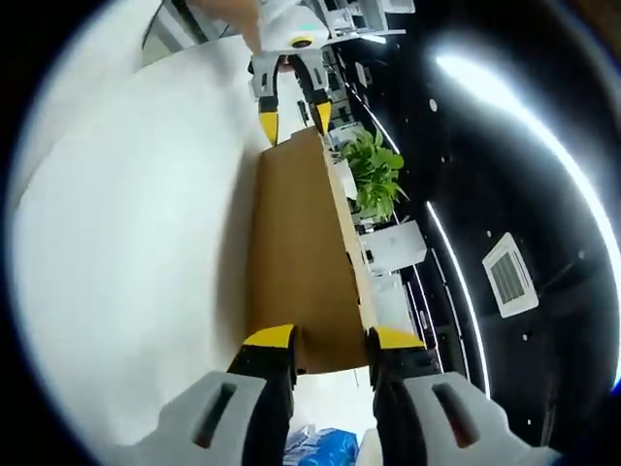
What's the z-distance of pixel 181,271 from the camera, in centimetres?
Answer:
approximately 10.0 centimetres
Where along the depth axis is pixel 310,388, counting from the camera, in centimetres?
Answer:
approximately 19.7 centimetres
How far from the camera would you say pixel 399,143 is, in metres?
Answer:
approximately 4.550 metres
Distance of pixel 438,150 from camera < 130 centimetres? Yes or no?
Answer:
no
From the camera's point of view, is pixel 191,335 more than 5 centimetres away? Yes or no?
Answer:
yes
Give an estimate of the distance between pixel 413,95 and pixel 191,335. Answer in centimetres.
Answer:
approximately 423.3 centimetres
